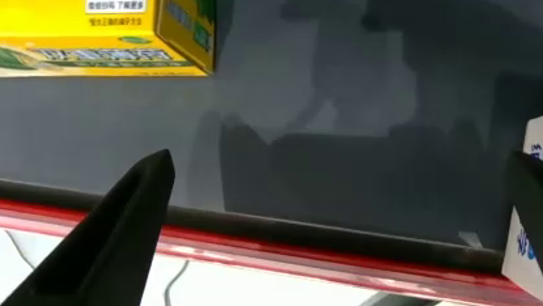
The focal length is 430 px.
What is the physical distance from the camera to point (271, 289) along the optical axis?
1.103 meters

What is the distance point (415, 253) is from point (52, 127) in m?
0.157

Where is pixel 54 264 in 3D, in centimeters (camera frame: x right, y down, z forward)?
(-4.4, 2.3, 9.0)

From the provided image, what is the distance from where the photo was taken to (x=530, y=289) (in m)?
0.124

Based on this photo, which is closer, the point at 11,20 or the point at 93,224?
the point at 93,224

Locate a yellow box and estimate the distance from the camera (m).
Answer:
[49, 7], 0.136 m

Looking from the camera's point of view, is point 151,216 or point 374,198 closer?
point 151,216

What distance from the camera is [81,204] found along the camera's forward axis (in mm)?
188

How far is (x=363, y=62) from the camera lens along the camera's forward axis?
161mm

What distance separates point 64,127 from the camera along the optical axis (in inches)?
7.33

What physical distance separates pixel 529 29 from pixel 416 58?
0.133 ft

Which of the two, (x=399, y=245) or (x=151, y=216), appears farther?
(x=399, y=245)

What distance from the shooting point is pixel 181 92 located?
17.6 cm

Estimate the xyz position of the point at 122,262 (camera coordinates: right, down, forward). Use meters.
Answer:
(-0.033, 0.025, 0.098)

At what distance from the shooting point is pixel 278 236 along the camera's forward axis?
0.558ft

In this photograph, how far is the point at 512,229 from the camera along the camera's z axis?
14.5 cm

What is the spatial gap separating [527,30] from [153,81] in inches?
5.62

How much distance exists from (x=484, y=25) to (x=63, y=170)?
17.6 centimetres
